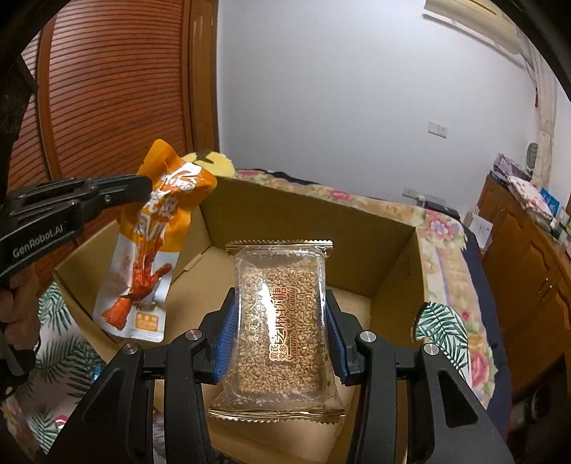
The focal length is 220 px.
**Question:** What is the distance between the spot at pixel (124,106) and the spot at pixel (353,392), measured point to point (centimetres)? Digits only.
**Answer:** 102.2

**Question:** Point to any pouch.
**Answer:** (150,250)

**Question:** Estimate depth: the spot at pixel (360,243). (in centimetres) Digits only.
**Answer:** 24.3

